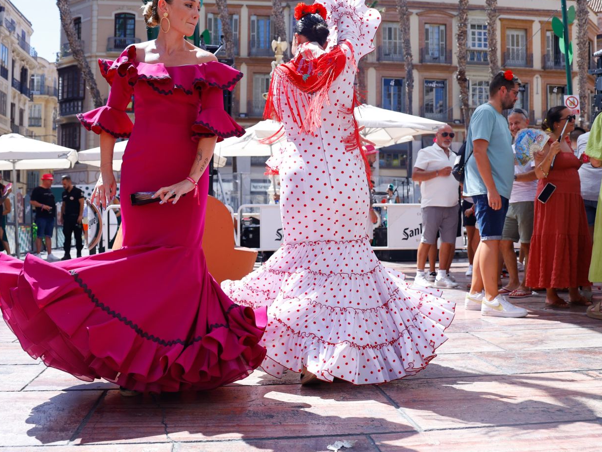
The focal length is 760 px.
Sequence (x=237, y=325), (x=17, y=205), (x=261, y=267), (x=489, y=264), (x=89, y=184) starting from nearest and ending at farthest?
(x=237, y=325) → (x=261, y=267) → (x=489, y=264) → (x=17, y=205) → (x=89, y=184)

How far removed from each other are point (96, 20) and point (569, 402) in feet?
142

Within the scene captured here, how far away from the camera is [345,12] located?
3.80 meters

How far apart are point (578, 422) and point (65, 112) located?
146ft

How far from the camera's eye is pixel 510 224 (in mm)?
7142

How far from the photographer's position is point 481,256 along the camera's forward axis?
5.59m

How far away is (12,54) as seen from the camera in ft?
185

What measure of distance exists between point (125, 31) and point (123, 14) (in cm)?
96

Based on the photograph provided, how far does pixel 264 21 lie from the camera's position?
39939mm

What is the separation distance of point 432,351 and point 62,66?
148 feet

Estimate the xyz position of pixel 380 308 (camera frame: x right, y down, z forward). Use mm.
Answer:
(374, 391, 3590)

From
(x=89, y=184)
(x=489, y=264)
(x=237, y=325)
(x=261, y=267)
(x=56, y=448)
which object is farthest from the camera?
(x=89, y=184)

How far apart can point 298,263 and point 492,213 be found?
2246 mm

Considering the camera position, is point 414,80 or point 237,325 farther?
point 414,80

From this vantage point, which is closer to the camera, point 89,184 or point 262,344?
point 262,344

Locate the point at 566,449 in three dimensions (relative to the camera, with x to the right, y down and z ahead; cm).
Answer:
(86, 73, 249)

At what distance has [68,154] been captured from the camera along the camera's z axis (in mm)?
14133

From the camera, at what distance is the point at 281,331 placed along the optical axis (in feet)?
11.5

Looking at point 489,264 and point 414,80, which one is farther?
point 414,80

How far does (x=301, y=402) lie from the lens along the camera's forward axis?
125 inches

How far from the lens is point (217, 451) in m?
2.48

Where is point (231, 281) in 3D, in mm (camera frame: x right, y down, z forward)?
(-387, 305, 4182)

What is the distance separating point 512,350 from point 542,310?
1.99 metres
